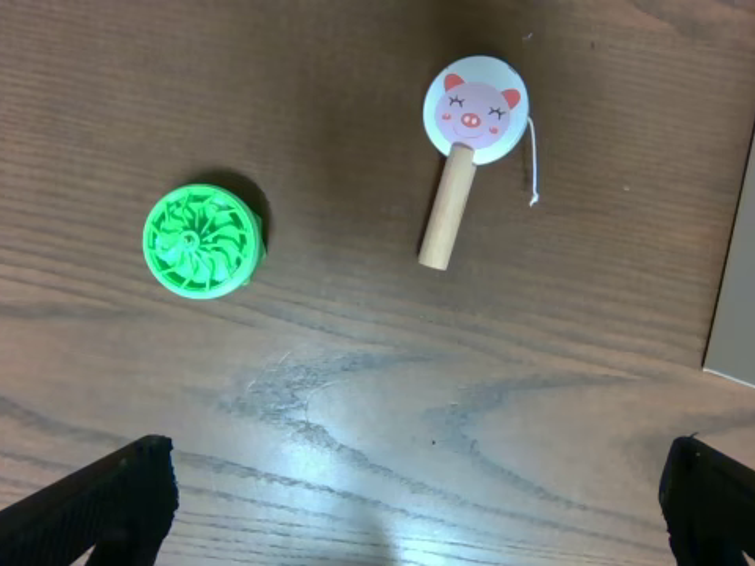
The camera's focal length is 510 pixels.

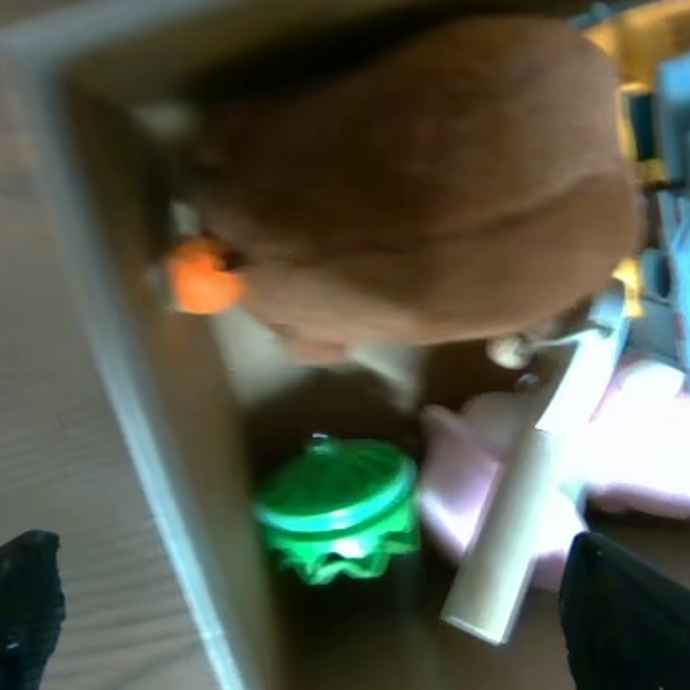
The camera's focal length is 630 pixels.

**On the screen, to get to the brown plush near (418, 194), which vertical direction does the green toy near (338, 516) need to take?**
up

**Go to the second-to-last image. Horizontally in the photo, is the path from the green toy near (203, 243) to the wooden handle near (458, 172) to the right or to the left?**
right

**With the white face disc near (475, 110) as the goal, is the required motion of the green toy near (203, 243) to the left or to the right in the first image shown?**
right

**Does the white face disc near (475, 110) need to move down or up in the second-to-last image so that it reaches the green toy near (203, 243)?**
down

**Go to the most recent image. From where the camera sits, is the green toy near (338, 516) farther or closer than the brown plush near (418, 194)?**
farther

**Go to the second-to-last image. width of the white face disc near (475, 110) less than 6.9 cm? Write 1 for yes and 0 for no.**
1

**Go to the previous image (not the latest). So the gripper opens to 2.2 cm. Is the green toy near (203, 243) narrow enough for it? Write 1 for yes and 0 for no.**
0

